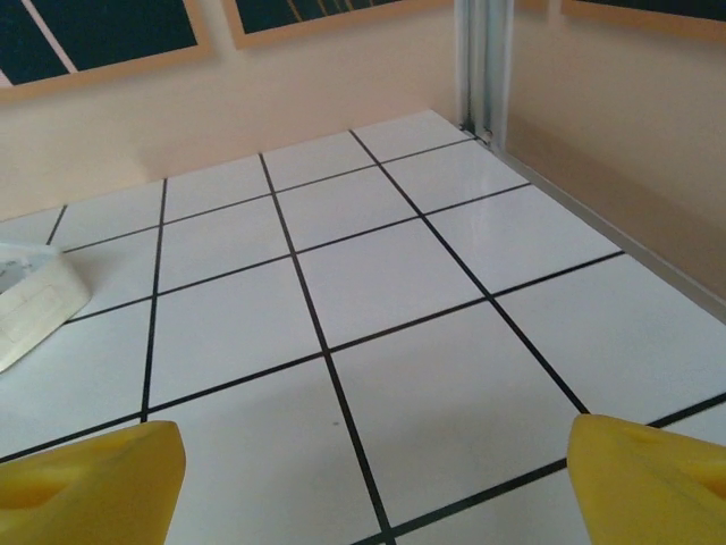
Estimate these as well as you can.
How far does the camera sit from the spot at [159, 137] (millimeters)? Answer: Approx. 437 mm.
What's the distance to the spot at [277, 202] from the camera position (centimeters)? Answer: Approx. 38.9 cm.
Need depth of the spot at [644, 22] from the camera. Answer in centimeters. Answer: Approx. 29.6 cm.
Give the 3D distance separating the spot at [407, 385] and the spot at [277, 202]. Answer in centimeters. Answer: Approx. 22.4 cm.
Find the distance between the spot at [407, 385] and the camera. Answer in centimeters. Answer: Approx. 22.6 cm.
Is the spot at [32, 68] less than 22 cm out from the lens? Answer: No.
